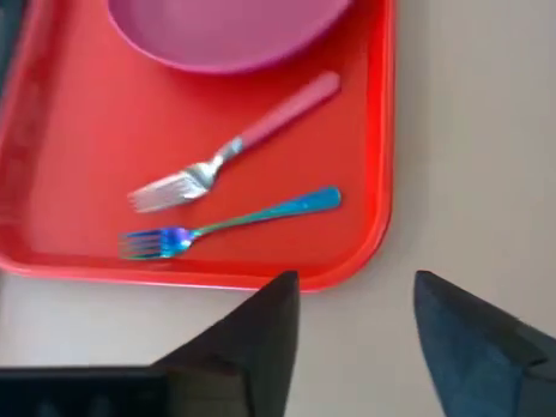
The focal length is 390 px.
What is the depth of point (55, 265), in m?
0.32
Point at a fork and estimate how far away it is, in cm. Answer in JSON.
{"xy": [163, 243], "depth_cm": 31.7}
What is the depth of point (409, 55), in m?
0.33
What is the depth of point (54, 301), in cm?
33.1
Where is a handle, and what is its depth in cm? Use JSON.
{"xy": [314, 94], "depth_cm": 32.6}
